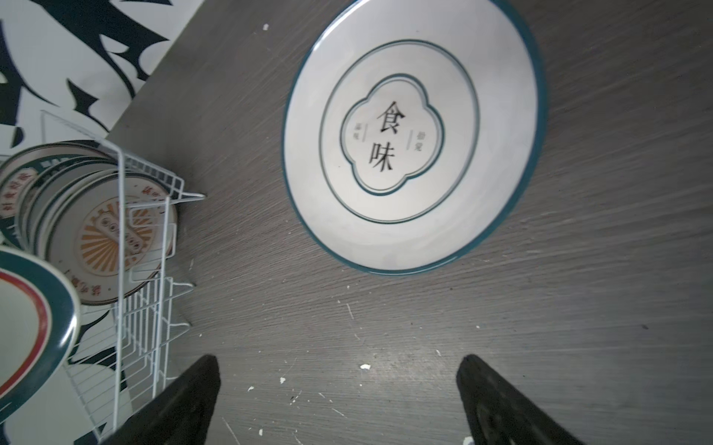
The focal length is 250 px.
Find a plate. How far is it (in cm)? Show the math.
Location: (417, 112)
Endpoints: (283, 137), (543, 137)
Size in the image = 543 − 283 = 260 px
Actual size ≈ 20.7 cm
Distance from the camera = focal length × actual size / size in the image = 250 × 20.7 / 260 = 19.9 cm
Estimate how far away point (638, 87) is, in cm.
15.3
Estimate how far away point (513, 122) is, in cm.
16.3
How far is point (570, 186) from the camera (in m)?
0.173
